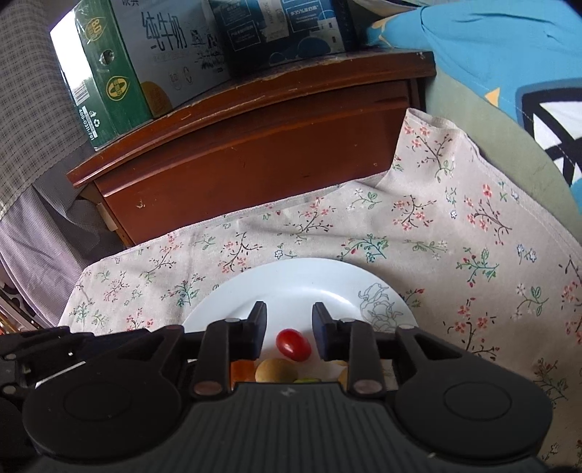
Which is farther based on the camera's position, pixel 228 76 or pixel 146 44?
pixel 228 76

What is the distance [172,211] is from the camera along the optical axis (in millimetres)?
351

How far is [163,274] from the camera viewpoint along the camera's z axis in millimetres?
322

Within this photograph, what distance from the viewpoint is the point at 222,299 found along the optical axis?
0.248 metres

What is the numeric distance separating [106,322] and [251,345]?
30.4cm

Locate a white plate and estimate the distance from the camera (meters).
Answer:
(301,280), 0.243 meters

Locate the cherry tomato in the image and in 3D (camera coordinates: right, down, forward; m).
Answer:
(293, 344), at (0.004, 0.071, 0.186)

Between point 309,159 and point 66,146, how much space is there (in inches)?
22.52

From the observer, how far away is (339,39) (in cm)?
34.8

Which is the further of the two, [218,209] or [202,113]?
[218,209]

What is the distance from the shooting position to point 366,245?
0.255 m

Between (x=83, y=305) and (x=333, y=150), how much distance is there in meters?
0.425

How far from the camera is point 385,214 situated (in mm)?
283

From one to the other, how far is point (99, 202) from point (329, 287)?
0.544 meters

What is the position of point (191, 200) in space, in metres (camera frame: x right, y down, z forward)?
(-0.129, -0.060, 0.342)

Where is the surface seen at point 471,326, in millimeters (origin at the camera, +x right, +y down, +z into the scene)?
(144, 64, 170)

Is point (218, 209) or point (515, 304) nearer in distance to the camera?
point (515, 304)

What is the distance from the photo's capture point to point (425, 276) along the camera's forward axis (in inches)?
8.46

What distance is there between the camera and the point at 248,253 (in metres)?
0.301
